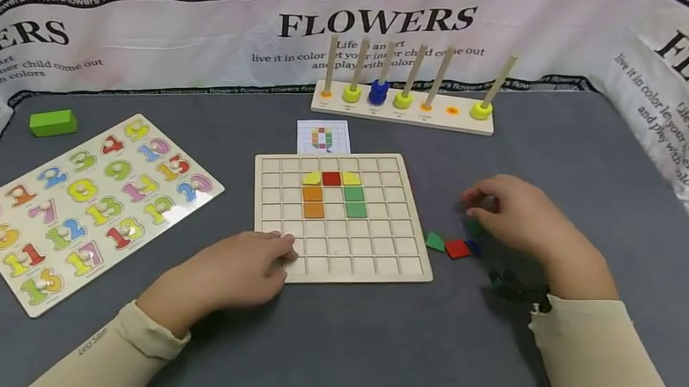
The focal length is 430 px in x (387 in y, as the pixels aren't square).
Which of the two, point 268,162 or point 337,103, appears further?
point 337,103

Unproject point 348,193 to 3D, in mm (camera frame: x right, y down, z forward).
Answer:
(4, 0, 621)

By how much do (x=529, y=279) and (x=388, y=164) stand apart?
0.818ft

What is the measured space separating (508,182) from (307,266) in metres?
0.271

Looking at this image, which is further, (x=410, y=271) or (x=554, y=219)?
(x=410, y=271)

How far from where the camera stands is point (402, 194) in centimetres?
63.4

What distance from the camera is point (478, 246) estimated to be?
600 millimetres

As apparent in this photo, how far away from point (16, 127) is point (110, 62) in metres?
0.195

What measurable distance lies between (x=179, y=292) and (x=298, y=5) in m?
0.479

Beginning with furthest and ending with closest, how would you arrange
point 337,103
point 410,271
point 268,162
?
point 337,103 → point 268,162 → point 410,271

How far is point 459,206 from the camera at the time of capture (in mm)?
623

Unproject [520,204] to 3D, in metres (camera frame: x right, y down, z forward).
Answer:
(0.198, 0.014, 0.536)

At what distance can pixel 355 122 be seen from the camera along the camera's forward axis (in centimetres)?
70.0

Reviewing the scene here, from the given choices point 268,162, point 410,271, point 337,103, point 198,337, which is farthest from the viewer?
point 337,103

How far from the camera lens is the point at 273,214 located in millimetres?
587

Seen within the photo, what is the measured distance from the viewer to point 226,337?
1.608ft

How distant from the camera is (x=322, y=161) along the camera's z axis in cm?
65.1

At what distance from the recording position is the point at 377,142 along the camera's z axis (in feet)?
2.258

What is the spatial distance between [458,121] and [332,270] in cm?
35.3

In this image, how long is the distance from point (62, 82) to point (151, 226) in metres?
0.350

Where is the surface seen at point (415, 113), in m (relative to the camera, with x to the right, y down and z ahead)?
(0.113, -0.144, 0.723)

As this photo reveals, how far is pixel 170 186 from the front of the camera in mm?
587
